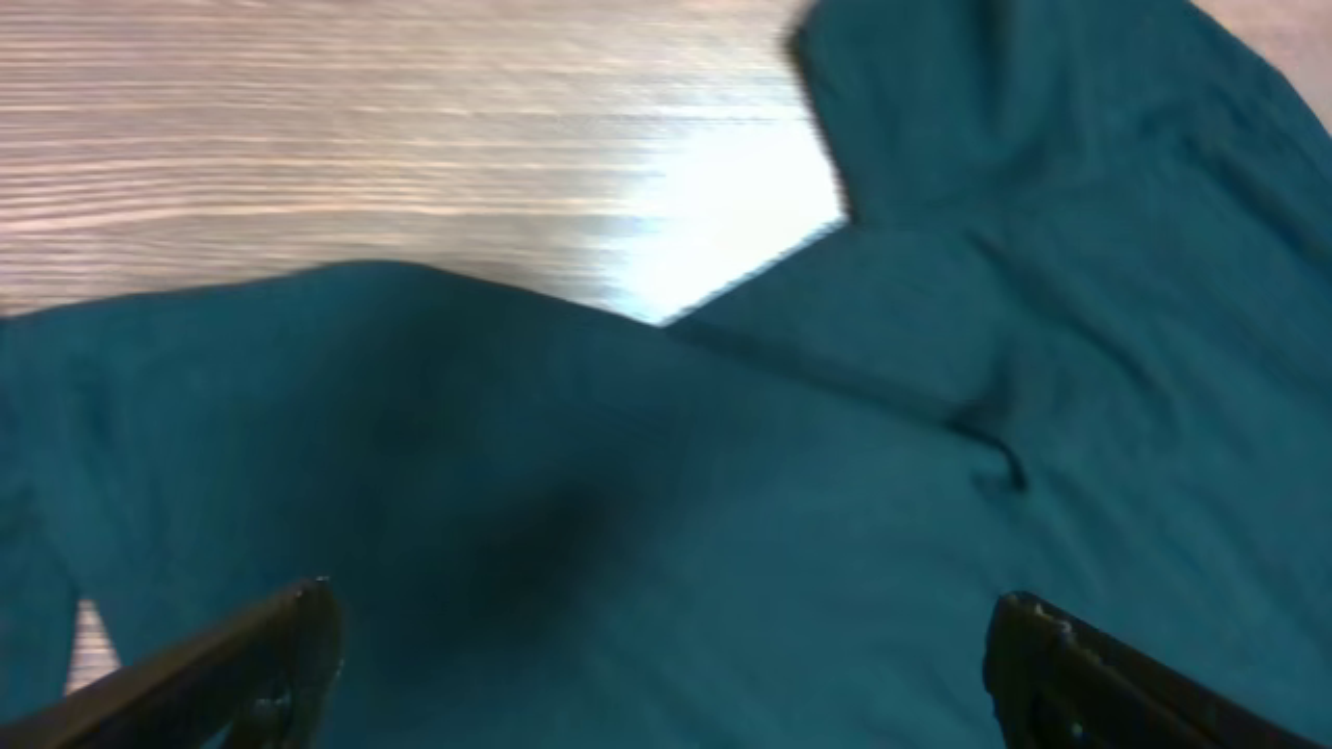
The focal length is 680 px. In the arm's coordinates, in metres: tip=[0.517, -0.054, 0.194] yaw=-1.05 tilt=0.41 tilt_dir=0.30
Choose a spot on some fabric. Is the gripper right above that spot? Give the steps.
Fabric: pixel (673, 537)
Spot straight below the gripper: (620, 430)
Gap right in the image ≈ 0.024 m
Gap up in the image ≈ -0.047 m
Image right, in the arm's axes = (cos(yaw), sin(yaw)) = (cos(-1.05), sin(-1.05)) = (0.498, -0.867)
Image up, in the arm's axes = (-sin(yaw), cos(yaw)) = (0.867, 0.498)
Move = gap right × image right + gap up × image up = 0.024 × (0.498, -0.867) + (-0.047) × (0.867, 0.498) = (-0.029, -0.044) m
Goal = tip + move = (0.517, -0.054) + (-0.029, -0.044) = (0.488, -0.098) m
Distance to move = √((-0.029)² + (-0.044)²) = 0.053 m
Lined up (within 0.02 m)? 0.053 ≥ 0.02, so no
